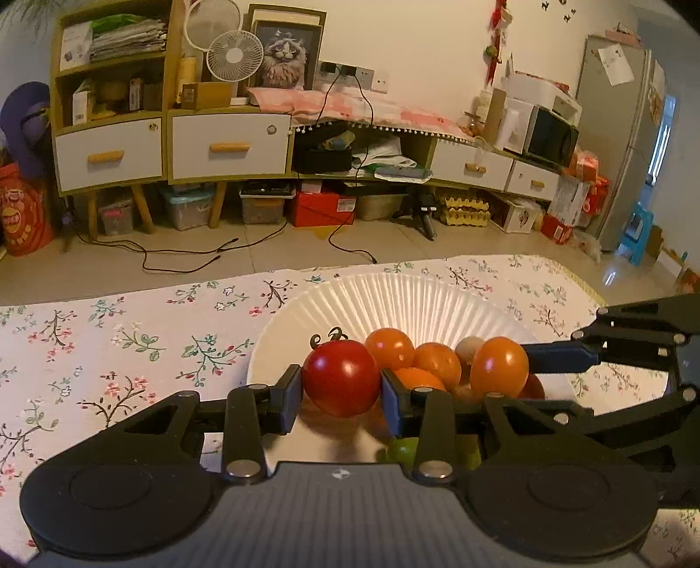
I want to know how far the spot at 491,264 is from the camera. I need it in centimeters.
Approximately 37.6 cm.
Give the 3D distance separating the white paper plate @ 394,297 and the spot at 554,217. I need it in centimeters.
I'd say 178.5 cm.
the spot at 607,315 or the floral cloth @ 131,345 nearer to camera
The spot at 607,315.
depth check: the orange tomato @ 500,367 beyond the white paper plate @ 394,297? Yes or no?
No
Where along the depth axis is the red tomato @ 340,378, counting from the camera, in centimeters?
About 13.9 cm.
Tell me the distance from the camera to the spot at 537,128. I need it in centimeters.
That's 113.6 cm.
